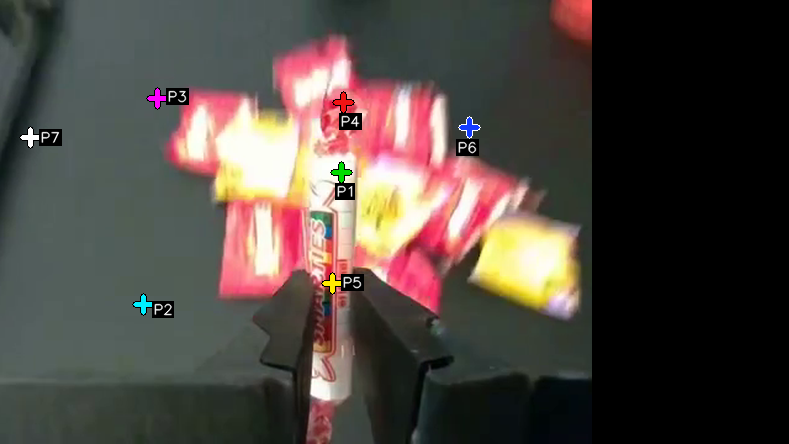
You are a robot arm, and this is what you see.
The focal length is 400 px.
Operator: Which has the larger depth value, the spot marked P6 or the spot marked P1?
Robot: spot marked P6
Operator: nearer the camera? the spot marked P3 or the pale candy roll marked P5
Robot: pale candy roll marked P5
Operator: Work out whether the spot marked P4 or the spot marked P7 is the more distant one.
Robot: spot marked P7
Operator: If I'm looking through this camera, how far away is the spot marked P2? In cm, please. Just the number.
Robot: 33.0
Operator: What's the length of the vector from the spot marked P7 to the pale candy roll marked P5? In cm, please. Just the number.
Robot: 44.0
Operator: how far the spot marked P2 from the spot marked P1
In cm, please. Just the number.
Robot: 28.4
